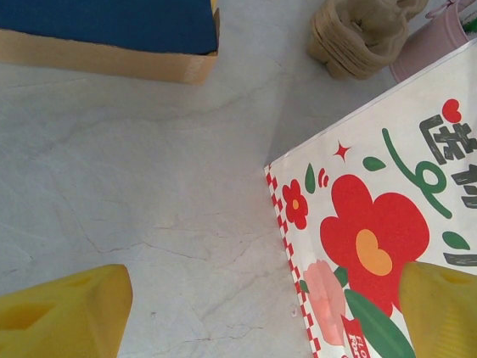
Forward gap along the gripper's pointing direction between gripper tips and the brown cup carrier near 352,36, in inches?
Still 12.5 in.
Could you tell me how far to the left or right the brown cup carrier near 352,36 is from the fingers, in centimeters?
Should be 10.0 cm to the right.
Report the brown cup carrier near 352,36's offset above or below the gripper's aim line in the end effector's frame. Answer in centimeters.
Go 3.0 cm up.
